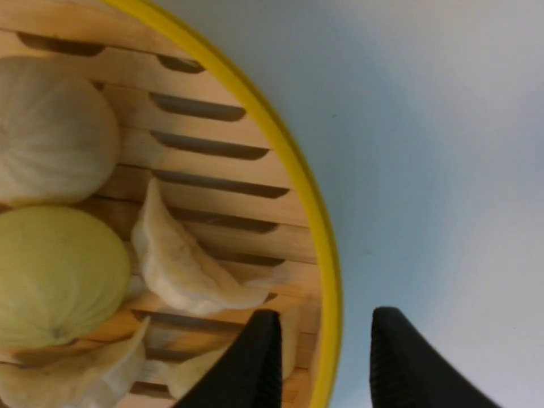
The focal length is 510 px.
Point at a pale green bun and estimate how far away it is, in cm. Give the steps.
Pixel: (35, 275)
Edges: (26, 207), (49, 346)
Span in pixels = √((49 - 26)² + (346 - 207)²) = 141 px
Physical span ≈ 4.6 cm
Distance = focal length · physical span / span in pixels = 510 · 4.6 / 141 = 16.6 cm
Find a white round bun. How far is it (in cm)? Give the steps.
Pixel: (27, 131)
Edges: (32, 57), (32, 203)
Span in pixels = 203 - 57 = 146 px
Physical span ≈ 4.7 cm
Distance = focal length · physical span / span in pixels = 510 · 4.7 / 146 = 16.4 cm
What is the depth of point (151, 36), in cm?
18.6
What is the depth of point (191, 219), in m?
0.199
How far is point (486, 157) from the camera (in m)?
0.219
